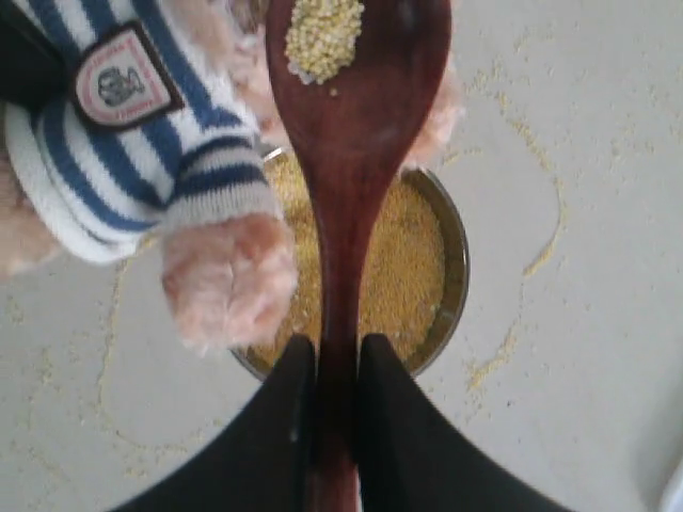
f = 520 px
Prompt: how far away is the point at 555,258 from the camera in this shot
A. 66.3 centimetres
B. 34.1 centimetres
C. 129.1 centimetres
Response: B

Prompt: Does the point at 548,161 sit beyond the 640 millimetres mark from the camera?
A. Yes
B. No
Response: B

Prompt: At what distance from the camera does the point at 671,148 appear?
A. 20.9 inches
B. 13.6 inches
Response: B

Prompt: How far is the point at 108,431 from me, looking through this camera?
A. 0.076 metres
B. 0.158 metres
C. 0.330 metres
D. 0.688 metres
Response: C

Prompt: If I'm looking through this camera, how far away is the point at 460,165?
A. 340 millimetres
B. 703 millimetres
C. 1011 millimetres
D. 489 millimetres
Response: A

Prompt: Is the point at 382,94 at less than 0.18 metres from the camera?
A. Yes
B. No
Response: A

